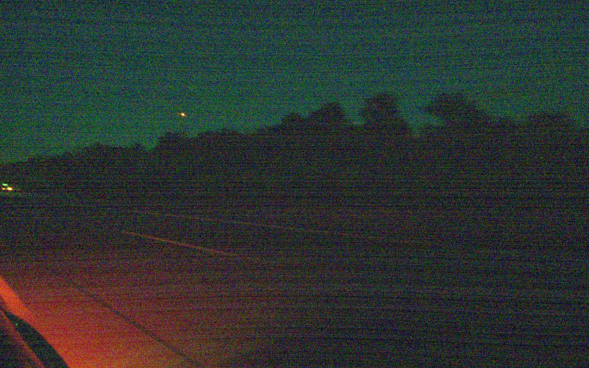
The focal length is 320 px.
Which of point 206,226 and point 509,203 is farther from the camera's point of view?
point 206,226

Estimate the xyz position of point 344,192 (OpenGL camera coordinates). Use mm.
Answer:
(1733, -299, -11177)

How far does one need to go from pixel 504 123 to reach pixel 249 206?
72.3 meters

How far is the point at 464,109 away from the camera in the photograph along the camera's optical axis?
6606 cm

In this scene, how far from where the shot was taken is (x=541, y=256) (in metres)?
6.17

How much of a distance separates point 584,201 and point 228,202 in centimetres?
1208

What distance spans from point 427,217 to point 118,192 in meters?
22.4

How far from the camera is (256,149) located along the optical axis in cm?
7175

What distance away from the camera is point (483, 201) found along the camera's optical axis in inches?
322

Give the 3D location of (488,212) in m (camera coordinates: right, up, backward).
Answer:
(4.81, -0.68, -8.02)

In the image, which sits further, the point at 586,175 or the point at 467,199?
the point at 586,175

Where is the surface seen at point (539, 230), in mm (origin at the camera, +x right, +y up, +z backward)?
(5512, -1023, -7294)

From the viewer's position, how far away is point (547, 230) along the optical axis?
7205mm

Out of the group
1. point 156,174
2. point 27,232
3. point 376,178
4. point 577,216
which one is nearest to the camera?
point 577,216

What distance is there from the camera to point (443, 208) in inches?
339

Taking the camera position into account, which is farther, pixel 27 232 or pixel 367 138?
pixel 367 138

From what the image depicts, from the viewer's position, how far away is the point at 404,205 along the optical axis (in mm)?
9391

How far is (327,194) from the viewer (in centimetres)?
1199

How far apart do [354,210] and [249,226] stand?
12.2ft

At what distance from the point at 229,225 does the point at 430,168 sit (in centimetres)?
4318

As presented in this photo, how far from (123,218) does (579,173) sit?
30.5 m

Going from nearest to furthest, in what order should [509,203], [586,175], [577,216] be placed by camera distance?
[577,216]
[509,203]
[586,175]

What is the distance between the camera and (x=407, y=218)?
364 inches
